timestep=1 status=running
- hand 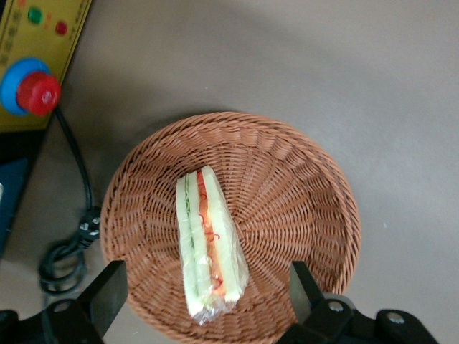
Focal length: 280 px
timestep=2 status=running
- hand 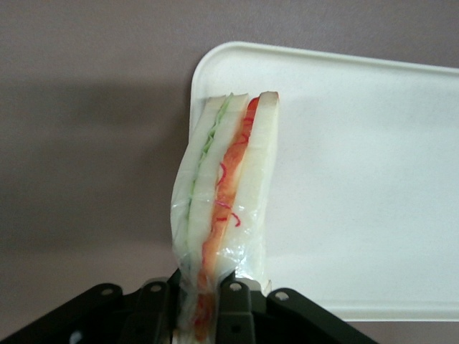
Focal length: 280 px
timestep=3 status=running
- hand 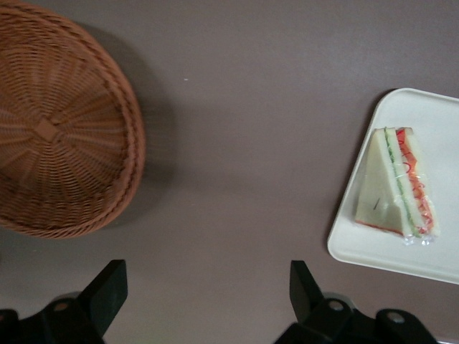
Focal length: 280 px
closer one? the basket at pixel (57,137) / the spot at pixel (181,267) The basket at pixel (57,137)
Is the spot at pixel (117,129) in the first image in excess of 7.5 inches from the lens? Yes
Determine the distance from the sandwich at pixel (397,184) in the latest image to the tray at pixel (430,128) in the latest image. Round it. Roughly 5 inches
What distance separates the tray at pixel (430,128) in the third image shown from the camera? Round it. Roughly 15 inches
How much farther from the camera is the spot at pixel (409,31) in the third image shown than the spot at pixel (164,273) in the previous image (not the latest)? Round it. 2 inches
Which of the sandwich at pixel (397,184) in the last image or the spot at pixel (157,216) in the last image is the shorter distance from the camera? The sandwich at pixel (397,184) in the last image
